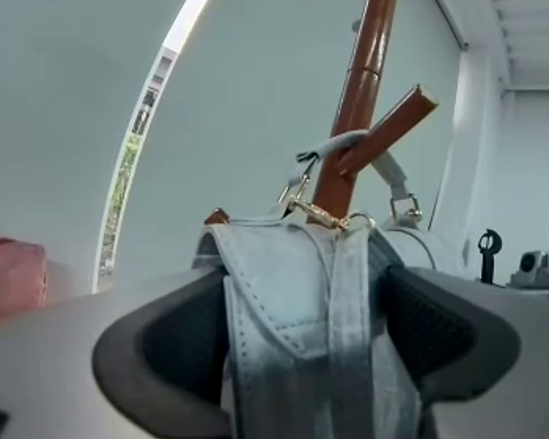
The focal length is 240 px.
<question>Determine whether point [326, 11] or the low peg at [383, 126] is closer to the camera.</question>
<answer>low peg at [383, 126]</answer>
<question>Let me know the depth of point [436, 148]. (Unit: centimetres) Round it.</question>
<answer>125</answer>
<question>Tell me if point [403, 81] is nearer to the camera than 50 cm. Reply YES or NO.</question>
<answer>NO</answer>
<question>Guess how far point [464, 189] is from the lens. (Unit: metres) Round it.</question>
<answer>1.35</answer>
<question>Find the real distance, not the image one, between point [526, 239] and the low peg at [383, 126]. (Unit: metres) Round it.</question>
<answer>2.87</answer>
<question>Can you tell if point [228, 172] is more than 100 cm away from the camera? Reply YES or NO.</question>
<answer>NO</answer>
